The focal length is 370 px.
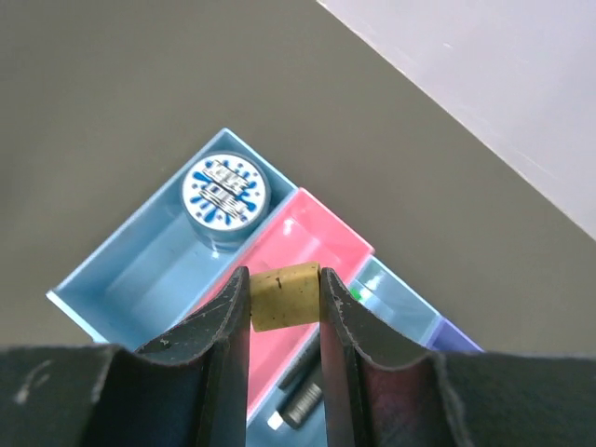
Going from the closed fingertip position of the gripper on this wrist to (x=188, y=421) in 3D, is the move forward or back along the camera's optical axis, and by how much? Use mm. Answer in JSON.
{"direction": "back", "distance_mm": 91}

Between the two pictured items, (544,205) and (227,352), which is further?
(544,205)

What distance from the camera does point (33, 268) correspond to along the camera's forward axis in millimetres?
294

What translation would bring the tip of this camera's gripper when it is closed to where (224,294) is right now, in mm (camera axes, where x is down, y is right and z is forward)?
(1, -19, -37)

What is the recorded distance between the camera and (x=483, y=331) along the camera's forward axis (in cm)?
36.7

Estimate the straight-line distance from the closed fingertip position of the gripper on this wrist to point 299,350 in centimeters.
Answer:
12.2

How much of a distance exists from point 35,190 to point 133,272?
0.109m

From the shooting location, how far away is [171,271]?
31.3 centimetres

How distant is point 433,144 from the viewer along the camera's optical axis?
15.76 inches

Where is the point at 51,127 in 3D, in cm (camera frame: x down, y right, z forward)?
(-8.8, -21.8, 32.0)

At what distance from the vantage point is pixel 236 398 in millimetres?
91

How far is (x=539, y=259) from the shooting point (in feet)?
1.310

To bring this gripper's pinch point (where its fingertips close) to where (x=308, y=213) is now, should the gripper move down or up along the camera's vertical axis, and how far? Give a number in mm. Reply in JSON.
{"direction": "up", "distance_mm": 31}

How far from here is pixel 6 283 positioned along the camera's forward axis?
0.945ft

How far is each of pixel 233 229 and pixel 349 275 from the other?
0.093 metres

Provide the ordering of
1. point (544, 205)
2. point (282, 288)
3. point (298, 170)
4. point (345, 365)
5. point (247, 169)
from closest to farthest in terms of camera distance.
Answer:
1. point (345, 365)
2. point (282, 288)
3. point (247, 169)
4. point (298, 170)
5. point (544, 205)

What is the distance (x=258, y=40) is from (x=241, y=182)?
0.652 ft

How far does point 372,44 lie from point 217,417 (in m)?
0.427

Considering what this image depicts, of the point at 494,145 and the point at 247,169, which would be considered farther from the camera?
the point at 494,145

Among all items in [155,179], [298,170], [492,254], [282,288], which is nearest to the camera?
[282,288]

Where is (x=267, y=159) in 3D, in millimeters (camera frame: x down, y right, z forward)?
(-65, -29, 356)

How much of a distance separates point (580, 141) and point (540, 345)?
0.686 ft

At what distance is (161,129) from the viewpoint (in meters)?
0.340

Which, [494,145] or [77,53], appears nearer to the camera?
[77,53]

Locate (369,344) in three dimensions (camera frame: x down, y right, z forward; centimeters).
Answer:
(2.4, 1.5, 7.6)

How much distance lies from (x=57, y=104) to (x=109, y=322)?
0.206 m

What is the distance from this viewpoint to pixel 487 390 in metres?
0.031
